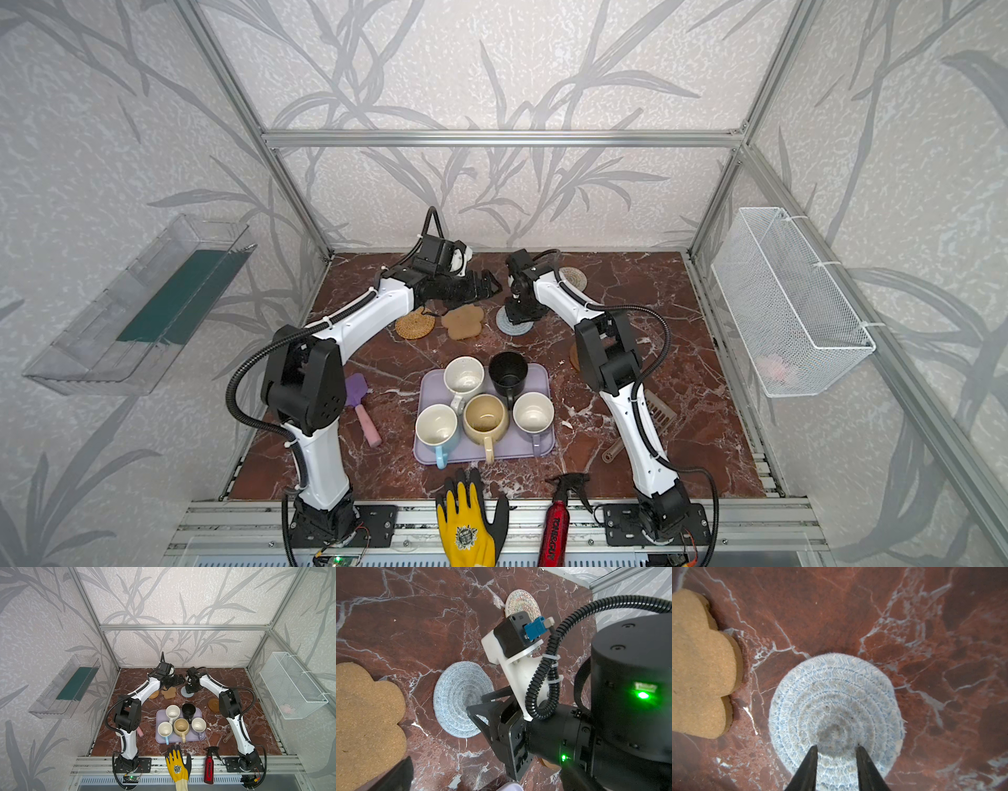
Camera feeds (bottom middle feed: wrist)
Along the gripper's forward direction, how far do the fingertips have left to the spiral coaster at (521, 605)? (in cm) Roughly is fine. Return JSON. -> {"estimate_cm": 30}
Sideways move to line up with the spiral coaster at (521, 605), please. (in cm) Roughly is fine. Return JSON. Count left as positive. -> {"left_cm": -8}
